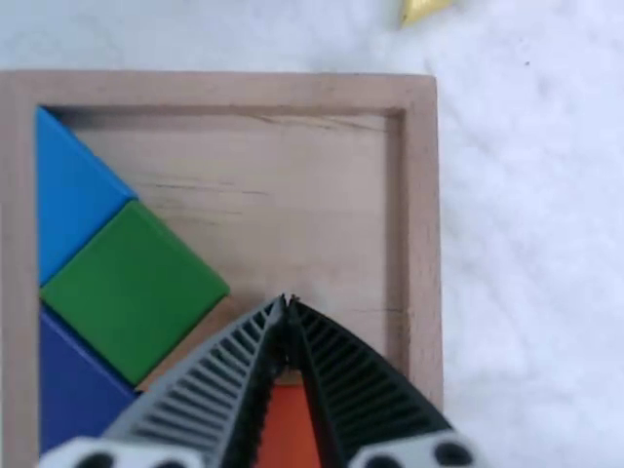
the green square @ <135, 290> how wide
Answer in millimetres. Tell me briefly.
A gripper closing on the green square @ <135, 290> needs an opening of about 34 mm.
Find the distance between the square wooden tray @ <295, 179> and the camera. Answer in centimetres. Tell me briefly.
The square wooden tray @ <295, 179> appears at a camera distance of 11.9 cm.
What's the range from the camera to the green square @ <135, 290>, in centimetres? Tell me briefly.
The estimated depth of the green square @ <135, 290> from the camera is 11.2 cm.
